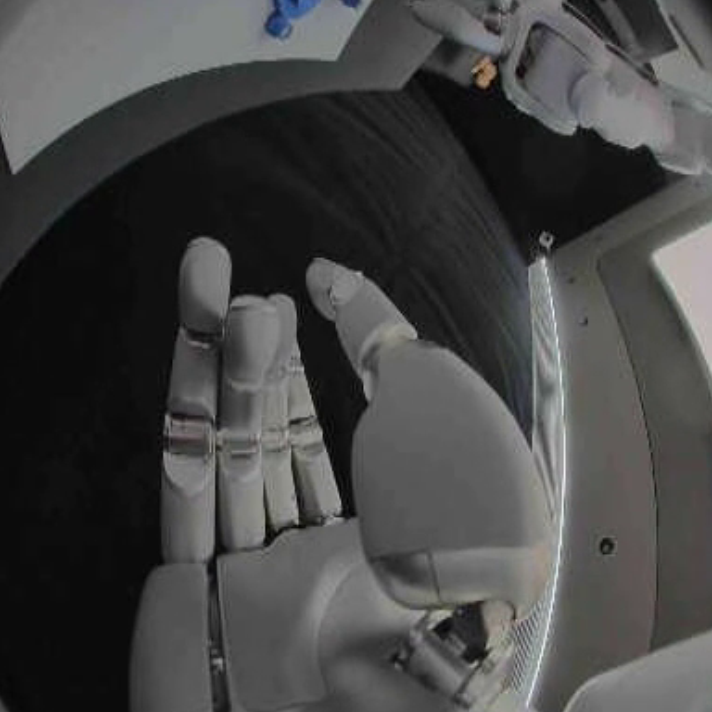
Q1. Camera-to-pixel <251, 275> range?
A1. about 0.60 m

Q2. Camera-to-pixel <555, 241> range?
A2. about 2.10 m

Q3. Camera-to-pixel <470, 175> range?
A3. about 1.86 m

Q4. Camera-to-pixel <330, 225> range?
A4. about 0.81 m

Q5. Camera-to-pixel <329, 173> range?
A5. about 0.85 m

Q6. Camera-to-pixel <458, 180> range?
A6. about 1.64 m

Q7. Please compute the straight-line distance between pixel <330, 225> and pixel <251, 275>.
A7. about 0.33 m

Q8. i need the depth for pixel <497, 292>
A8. about 1.60 m

